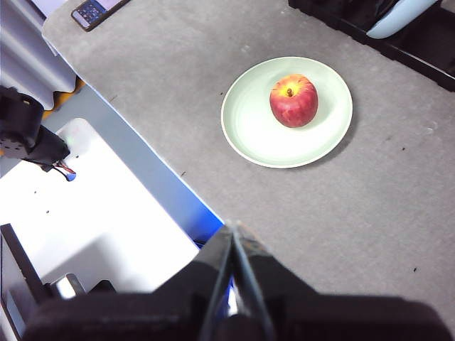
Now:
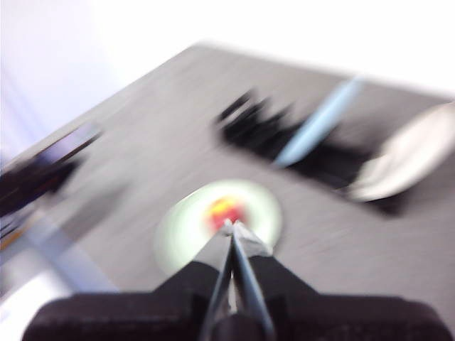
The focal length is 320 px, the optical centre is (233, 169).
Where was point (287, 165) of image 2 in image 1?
[380, 38]
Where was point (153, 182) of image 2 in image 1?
[210, 49]
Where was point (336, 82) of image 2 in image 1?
out of view
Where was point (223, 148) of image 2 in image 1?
[295, 8]
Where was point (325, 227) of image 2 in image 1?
[412, 120]
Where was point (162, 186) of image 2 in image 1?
[221, 54]
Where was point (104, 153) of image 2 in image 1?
[156, 9]
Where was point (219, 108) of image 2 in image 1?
out of view
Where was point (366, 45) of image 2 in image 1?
out of view
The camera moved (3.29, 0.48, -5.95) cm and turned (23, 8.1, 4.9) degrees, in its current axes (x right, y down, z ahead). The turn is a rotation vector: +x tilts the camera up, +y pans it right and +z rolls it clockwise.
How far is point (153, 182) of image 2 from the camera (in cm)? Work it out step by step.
Match in image 1: (210, 49)
Lens distortion: small
Without the rotation = (210, 49) rotated by (-23, -8.1, -4.9) degrees = (162, 186)
Disparity in x = 162 - 153 = 9 px, too small to triangulate
Depth by eye ≈ 68.7 cm
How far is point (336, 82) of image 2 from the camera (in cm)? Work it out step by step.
Match in image 1: out of view, so can't triangulate
Depth by eye ≈ 83.8 cm
